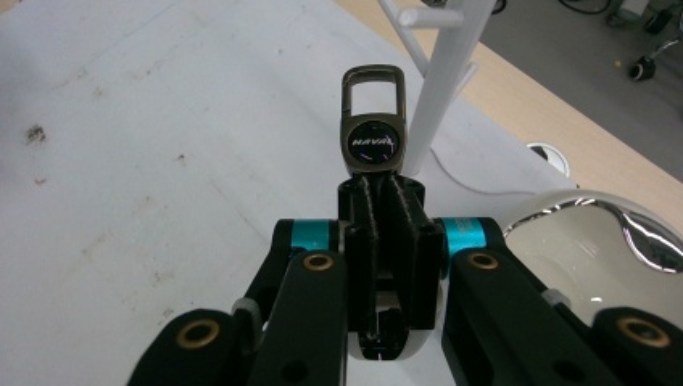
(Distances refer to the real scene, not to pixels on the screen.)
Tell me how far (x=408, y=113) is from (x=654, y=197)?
26.0 cm

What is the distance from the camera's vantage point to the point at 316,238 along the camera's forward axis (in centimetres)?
8.8

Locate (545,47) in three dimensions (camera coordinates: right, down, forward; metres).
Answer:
(0.742, -0.528, 1.262)

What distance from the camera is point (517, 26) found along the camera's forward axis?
1.30 meters

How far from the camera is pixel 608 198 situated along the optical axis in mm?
208

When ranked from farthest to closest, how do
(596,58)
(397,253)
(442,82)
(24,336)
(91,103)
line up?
1. (596,58)
2. (91,103)
3. (24,336)
4. (442,82)
5. (397,253)

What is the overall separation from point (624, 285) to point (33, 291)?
473 mm

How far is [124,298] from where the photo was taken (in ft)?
0.97

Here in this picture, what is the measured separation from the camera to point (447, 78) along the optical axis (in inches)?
7.54

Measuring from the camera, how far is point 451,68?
18.4cm

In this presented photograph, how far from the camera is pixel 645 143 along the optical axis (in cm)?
112.5

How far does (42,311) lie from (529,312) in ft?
1.24

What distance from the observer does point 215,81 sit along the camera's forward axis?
14.56 inches

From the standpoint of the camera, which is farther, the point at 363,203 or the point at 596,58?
the point at 596,58

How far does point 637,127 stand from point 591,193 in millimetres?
1257

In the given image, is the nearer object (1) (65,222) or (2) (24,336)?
(2) (24,336)

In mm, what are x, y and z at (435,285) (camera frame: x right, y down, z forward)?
(22, 22, 82)
